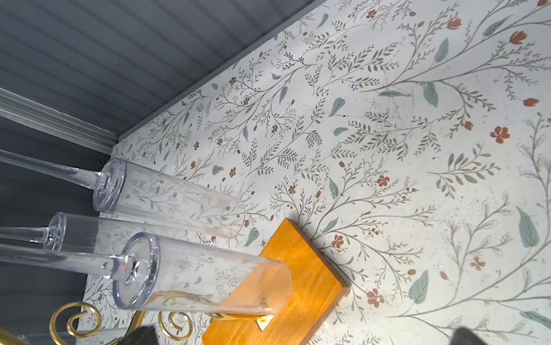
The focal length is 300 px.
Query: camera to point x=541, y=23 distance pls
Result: 288 mm
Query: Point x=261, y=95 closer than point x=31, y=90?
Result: yes
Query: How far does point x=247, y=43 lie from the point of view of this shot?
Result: 654 mm
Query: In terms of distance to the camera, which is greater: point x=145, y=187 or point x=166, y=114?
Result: point x=166, y=114
